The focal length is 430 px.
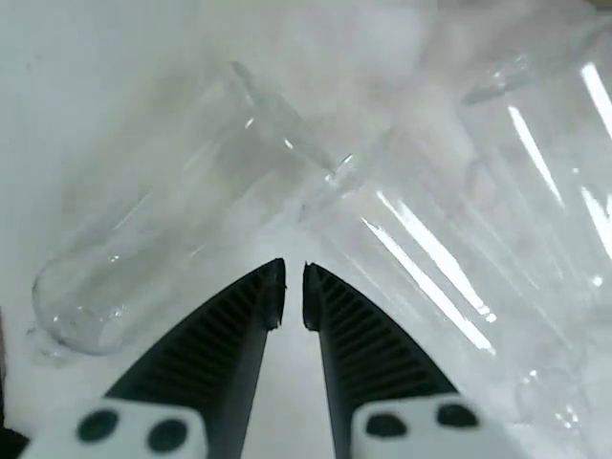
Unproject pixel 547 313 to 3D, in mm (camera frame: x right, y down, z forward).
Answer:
(86, 31, 159)

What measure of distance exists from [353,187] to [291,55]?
1.84 inches

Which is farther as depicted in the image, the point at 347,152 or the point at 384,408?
the point at 347,152

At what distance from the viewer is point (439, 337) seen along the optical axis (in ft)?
0.54

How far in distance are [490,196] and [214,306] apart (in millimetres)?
98

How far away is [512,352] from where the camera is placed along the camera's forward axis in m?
0.17

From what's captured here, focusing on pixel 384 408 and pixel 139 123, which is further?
pixel 139 123

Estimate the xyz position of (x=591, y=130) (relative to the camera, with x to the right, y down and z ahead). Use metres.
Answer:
(0.090, -0.032, 0.140)

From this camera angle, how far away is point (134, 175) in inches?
5.79

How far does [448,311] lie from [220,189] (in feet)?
0.31

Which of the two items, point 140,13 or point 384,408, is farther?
point 140,13

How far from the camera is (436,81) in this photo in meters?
0.14

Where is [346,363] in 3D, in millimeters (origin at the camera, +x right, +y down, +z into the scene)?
(7, 29, 94)

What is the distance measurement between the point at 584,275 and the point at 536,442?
0.07 metres

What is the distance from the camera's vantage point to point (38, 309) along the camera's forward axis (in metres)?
0.16

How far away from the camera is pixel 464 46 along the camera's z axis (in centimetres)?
13.4

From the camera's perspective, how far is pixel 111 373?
0.561 feet

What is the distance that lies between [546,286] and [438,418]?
103 mm

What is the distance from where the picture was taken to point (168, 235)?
0.15 metres

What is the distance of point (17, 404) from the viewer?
17.5 centimetres

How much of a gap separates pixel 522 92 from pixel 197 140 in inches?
4.17
